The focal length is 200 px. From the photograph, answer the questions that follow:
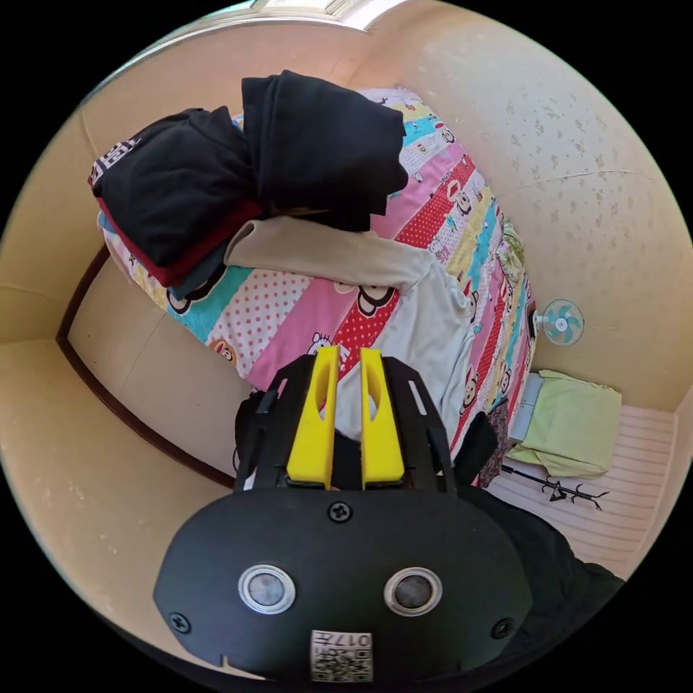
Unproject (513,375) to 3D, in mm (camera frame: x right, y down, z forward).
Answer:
(1012, 133, 1019)

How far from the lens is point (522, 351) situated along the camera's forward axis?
3.600 ft

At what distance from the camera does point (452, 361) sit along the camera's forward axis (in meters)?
0.629

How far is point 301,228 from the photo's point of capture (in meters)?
0.343

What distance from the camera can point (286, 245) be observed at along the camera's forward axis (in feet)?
1.116

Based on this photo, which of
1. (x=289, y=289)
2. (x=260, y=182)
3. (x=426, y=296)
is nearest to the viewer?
(x=260, y=182)

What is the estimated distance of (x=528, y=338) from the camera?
1160 millimetres

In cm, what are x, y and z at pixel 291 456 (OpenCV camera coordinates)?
(-2.1, 3.6, 6.5)

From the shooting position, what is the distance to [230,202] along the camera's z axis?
20.1 centimetres

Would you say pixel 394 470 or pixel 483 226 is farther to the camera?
pixel 483 226

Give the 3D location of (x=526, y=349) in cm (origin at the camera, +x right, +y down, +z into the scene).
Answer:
(126.9, -2.7, 113.9)

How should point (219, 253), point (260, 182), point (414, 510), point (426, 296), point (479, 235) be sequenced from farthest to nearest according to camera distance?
point (479, 235) → point (426, 296) → point (219, 253) → point (260, 182) → point (414, 510)

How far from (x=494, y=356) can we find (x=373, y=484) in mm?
1041

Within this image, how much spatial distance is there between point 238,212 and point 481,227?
101.9 cm

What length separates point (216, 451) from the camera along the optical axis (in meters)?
0.813

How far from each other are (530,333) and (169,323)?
2.239m

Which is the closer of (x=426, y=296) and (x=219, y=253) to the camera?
(x=219, y=253)

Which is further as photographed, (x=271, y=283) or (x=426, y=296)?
(x=426, y=296)

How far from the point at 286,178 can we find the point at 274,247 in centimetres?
14.6

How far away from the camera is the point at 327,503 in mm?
48

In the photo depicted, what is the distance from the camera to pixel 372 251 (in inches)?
17.76

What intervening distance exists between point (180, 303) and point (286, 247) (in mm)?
221

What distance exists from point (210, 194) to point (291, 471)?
1.032ft
